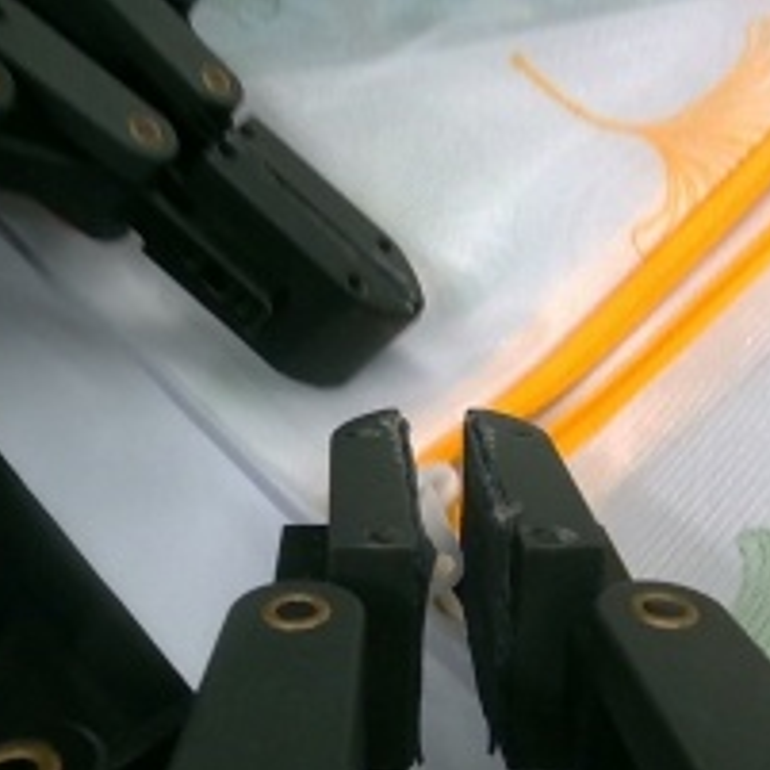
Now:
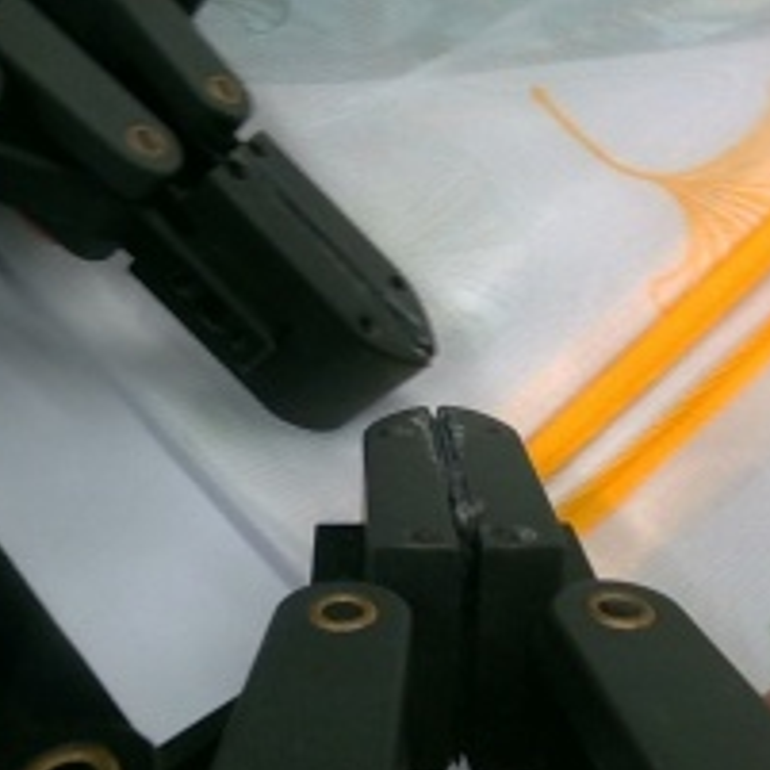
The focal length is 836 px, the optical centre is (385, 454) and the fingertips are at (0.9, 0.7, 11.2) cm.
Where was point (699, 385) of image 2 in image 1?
[672, 321]
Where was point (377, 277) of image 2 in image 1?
[364, 241]
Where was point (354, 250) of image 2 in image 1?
[341, 218]
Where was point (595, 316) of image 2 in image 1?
[578, 265]
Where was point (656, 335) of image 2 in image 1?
[638, 281]
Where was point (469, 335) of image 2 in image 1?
[458, 290]
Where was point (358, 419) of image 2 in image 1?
[358, 375]
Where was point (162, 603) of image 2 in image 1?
[193, 555]
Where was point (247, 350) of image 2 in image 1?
[249, 314]
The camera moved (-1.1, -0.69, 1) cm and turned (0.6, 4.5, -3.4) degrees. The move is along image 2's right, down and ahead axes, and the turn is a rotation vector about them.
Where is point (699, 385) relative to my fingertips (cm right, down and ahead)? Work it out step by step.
Same point in image 1: (672, 321)
Lens distortion: small
With the camera's turn undone = (672, 321) rotated by (-0.6, -4.5, 3.4) degrees = (607, 348)
Disparity in x = 607 - 699 = -92 px
Pixels from centre = 607 - 385 = 222 px
Depth = (focal length · move right - pixels from centre · move ahead) / disparity = (836 · (-1.1) - 222 · 1) / (-92) = (-919.6 - 222) / (-92) = -1141.6 / (-92) = 12.4 cm
Right of the camera = (x - centre x) · depth / focal length = (699 - 385) · 12.4 / 836 = 4.7 cm
Down from the camera = (y - centre y) · depth / focal length = (385 - 454) · 12.4 / 836 = -1.0 cm
From the fingertips = (right, down, depth) - fingertips = (4.7, -1.0, 12.4) - (0.9, 0.7, 11.2) = (3.8, -1.7, 1.2) cm
Would the fingertips close on that exact spot? no
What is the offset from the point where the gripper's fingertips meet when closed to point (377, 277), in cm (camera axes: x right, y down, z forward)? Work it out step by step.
Same point in image 1: (364, 241)
Lens distortion: small
With the camera's turn undone = (364, 241) rotated by (-0.6, -4.5, 3.4) degrees = (311, 247)
Disparity in x = 311 - 377 = -66 px
Pixels from centre = 311 - 385 = -74 px
Depth = (focal length · move right - pixels from centre · move ahead) / disparity = (836 · (-1.1) - (-74) · 1) / (-66) = (-919.6 - (-74)) / (-66) = -845.6 / (-66) = 12.8 cm
Right of the camera = (x - centre x) · depth / focal length = (377 - 385) · 12.8 / 836 = -0.1 cm
Down from the camera = (y - centre y) · depth / focal length = (277 - 454) · 12.8 / 836 = -2.7 cm
From the fingertips = (right, down, depth) - fingertips = (-0.1, -2.7, 12.8) - (0.9, 0.7, 11.2) = (-1.0, -3.4, 1.6) cm
Would the fingertips close on that exact spot? no
